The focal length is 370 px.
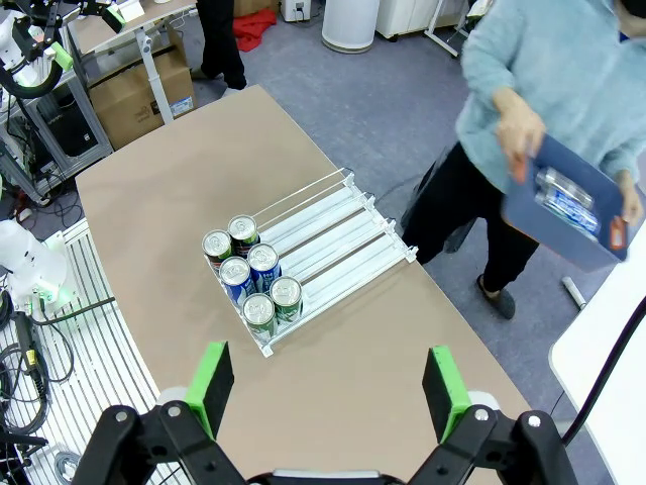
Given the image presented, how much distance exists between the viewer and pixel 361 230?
79.2cm

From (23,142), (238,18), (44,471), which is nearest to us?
(44,471)

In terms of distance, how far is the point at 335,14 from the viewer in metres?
2.120

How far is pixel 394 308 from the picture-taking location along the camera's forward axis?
2.371 ft

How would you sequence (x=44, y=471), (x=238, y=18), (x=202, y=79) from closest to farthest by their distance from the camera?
(x=44, y=471)
(x=202, y=79)
(x=238, y=18)

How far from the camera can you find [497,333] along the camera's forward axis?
1.663 metres

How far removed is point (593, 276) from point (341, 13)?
2.358 m

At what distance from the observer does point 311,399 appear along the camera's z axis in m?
0.638

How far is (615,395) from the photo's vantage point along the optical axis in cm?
65.3

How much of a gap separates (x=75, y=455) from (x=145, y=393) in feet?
0.895

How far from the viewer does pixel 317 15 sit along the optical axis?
265.1 cm

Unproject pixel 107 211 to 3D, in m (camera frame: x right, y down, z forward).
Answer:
(-0.523, -0.097, 0.778)

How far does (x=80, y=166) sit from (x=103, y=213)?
128.2cm

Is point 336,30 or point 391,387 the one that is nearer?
point 391,387

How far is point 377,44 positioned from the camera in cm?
248.3

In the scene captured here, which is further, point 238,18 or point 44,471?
point 238,18

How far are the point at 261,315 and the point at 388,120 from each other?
1907mm

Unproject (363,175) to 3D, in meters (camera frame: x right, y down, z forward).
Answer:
(0.230, -0.418, 1.968)

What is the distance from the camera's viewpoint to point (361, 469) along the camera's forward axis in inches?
23.01

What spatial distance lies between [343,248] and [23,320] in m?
0.858

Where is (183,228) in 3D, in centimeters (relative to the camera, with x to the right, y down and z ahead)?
(-31.0, -5.0, 77.2)

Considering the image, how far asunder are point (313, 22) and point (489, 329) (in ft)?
8.510

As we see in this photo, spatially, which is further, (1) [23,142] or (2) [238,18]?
(2) [238,18]
